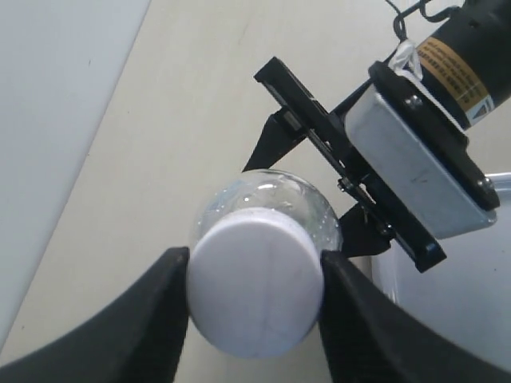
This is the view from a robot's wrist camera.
(1) Which piece, left or right, would the label seen at x=441, y=60 land in if the picture were sliced top to bottom at a point between the white bottle cap seen at x=254, y=283 and the label seen at x=441, y=60?
Options: right | left
Solution: right
(2) To tow the label seen at x=441, y=60 toward the nearer side edge of the picture, do you pull it left?
Options: no | yes
Solution: no
